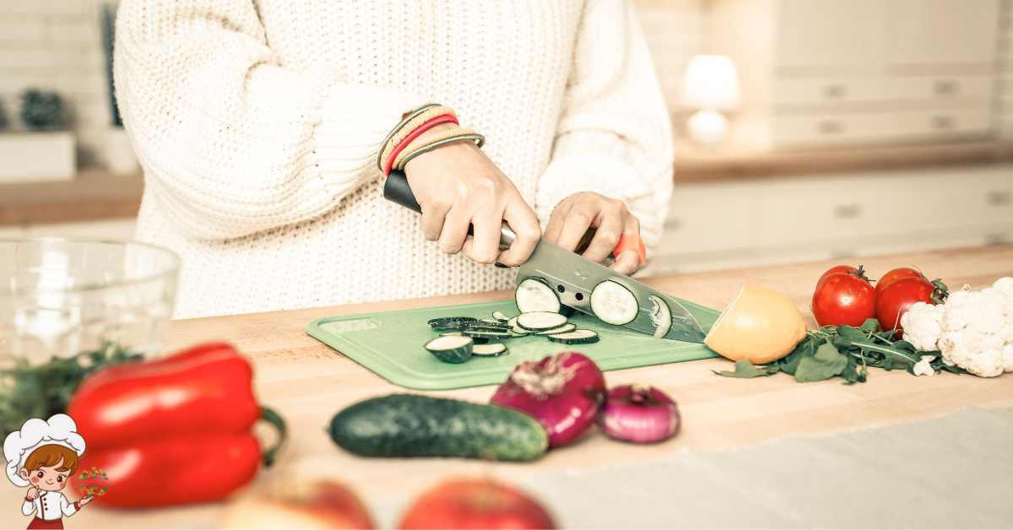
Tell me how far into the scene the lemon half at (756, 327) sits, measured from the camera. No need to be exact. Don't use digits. ninety-nine centimetres
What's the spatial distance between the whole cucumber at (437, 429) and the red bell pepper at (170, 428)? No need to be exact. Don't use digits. seventeen centimetres
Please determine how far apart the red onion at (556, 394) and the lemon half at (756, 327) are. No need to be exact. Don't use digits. twenty-three centimetres
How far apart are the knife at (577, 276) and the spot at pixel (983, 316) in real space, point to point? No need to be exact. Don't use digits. thirty-seven centimetres
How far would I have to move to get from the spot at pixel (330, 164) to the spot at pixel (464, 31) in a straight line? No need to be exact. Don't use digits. twenty-three centimetres
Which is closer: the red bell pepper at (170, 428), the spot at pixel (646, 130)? the red bell pepper at (170, 428)
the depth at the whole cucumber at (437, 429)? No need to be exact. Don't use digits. seventy-nine centimetres
